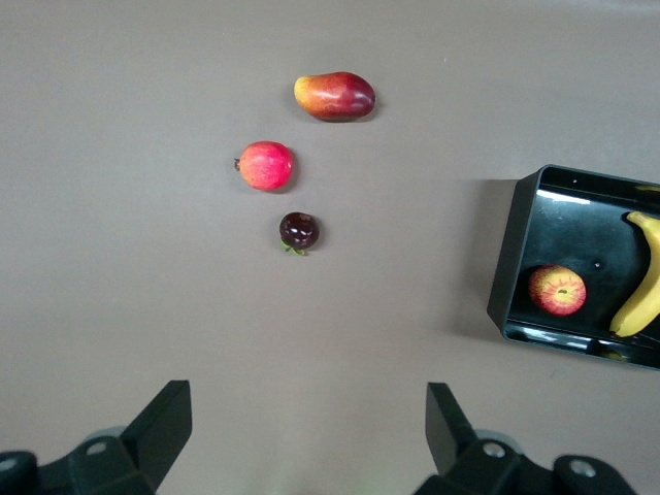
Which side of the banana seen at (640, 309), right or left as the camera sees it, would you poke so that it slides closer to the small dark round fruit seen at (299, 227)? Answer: right
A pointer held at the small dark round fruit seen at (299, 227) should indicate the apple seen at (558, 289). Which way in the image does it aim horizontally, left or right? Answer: right
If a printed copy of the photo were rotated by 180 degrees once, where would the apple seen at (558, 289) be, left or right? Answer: left
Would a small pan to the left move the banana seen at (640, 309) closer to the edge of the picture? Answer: yes
